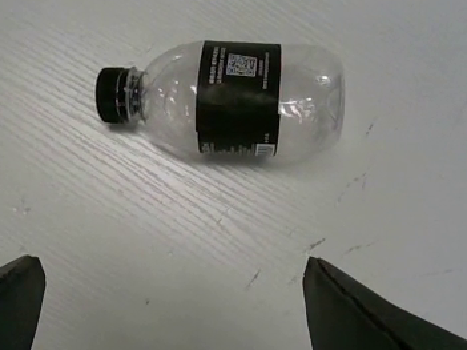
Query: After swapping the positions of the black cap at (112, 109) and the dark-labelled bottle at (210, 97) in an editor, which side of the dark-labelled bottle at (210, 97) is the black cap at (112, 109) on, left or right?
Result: right
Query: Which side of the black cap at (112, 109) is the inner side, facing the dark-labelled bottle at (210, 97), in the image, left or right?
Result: right
